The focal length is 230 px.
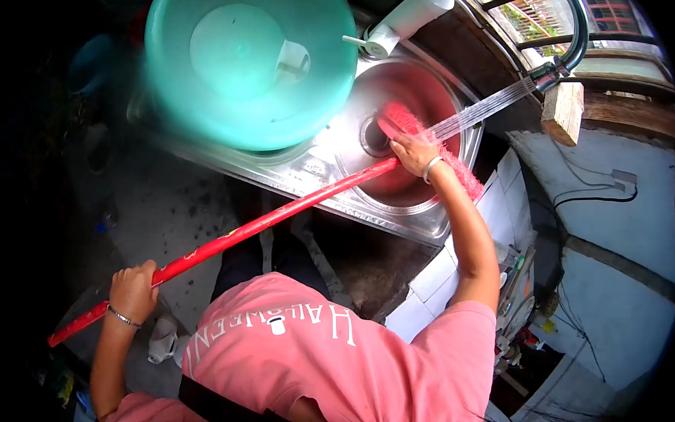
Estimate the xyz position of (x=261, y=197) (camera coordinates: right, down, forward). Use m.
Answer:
(-0.388, -0.070, 1.142)

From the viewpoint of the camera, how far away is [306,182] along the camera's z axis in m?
0.404

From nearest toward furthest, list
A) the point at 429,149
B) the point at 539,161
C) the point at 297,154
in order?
the point at 297,154, the point at 429,149, the point at 539,161

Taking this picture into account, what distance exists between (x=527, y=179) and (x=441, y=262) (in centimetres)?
64.0

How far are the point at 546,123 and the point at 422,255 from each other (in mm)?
474

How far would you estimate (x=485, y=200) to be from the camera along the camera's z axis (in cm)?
62.7

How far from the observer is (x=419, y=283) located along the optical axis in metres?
0.603

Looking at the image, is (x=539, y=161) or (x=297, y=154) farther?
(x=539, y=161)

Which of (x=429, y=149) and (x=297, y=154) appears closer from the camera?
(x=297, y=154)

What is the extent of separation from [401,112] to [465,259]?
15.51 inches

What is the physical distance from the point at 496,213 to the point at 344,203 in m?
0.576

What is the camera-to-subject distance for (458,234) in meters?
0.342

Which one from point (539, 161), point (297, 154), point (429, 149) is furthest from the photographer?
point (539, 161)

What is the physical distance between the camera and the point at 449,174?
375mm

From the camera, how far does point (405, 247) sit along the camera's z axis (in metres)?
0.690

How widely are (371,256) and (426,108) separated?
0.500 metres

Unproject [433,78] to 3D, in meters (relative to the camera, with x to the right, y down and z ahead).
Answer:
(0.219, -0.299, 0.431)

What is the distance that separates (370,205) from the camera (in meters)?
0.450

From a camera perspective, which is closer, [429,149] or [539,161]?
[429,149]

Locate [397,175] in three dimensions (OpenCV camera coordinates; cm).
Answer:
(16.2, -9.6, 60.9)

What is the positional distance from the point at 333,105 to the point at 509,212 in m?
0.715

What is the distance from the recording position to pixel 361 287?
27.50 inches

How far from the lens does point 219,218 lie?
3.683 ft
